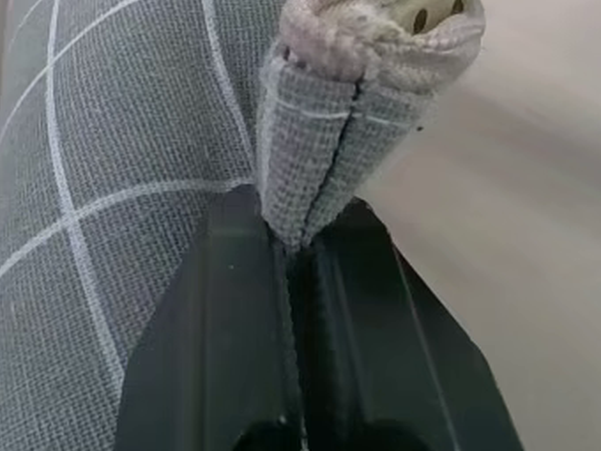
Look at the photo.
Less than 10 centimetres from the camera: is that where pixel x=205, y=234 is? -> Yes
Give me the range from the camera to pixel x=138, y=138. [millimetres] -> About 113 millimetres from the camera.
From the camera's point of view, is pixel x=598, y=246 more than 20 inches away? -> No
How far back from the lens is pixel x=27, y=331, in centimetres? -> The camera is 10.2 centimetres from pixel x=27, y=331.
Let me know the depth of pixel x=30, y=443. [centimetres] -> The camera is 9.2 centimetres from pixel x=30, y=443.
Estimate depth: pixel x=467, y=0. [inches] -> 4.1 inches from the camera.
